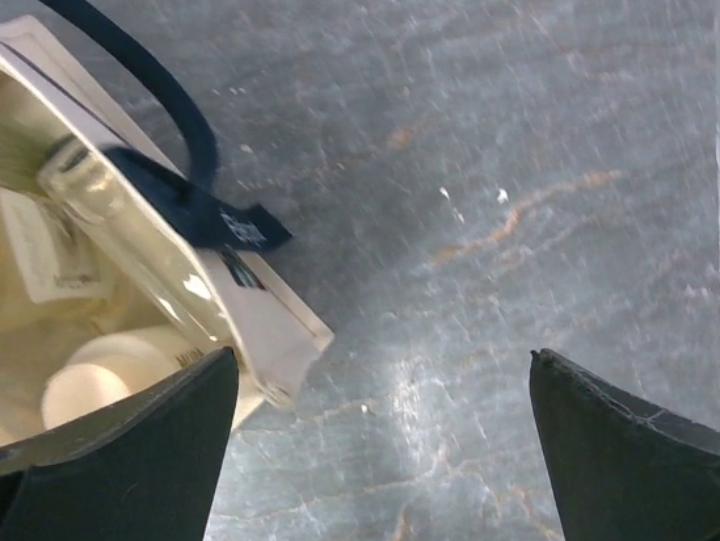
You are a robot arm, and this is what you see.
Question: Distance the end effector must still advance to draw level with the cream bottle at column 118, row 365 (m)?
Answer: 0.06 m

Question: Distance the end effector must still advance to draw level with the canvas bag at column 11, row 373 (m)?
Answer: 0.08 m

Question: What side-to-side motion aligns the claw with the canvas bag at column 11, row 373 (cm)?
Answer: left 22 cm

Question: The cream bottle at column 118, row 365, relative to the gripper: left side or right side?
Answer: left

